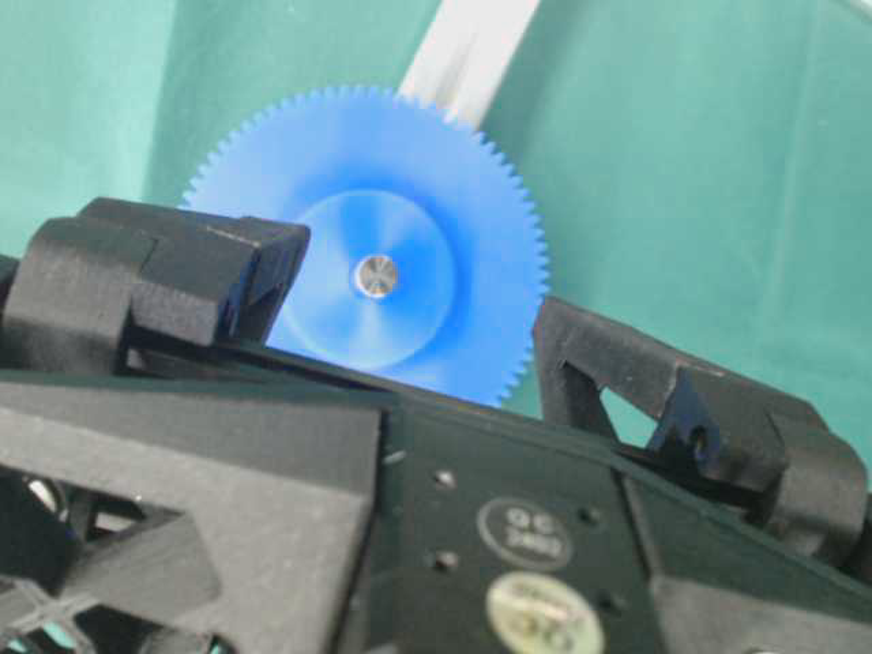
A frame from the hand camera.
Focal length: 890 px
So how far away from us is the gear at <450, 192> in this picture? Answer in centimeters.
26.5 centimeters
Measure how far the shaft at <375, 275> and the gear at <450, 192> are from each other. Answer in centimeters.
3.5 centimeters
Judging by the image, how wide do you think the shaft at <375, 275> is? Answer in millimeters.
13 millimeters
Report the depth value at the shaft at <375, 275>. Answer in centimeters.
25.7 centimeters
